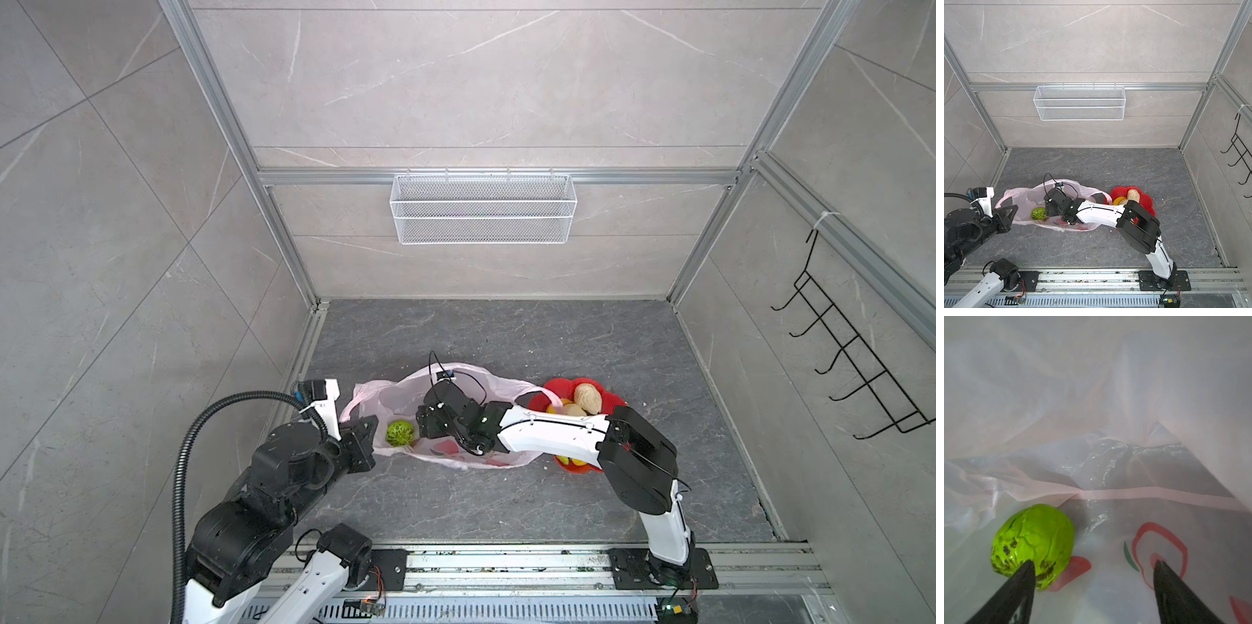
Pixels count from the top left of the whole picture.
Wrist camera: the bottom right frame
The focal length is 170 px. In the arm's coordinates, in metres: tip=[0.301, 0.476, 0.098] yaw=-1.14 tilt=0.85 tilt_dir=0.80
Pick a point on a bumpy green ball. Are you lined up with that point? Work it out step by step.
Bumpy green ball: pixel (1033, 542)
Going straight down, the gripper lands at: (1127, 550)
Gap right in the picture ≈ -0.067 m
Gap up in the picture ≈ 0.009 m
Picture right, in the arm's axes = (cos(yaw), sin(yaw)) = (cos(-1.14), sin(-1.14)) = (0.418, -0.909)
Picture up, in the arm's axes = (-sin(yaw), cos(yaw)) = (0.909, 0.418)
Move = gap right × picture right + gap up × picture up = -0.067 × (0.418, -0.909) + 0.009 × (0.909, 0.418) = (-0.020, 0.065) m
New position = tip + move = (0.301, 0.476) + (-0.020, 0.065) = (0.281, 0.541) m
Distance to move = √((-0.020)² + 0.065²) = 0.068 m
Lined up (within 0.02 m)? 0.068 ≥ 0.02, so no
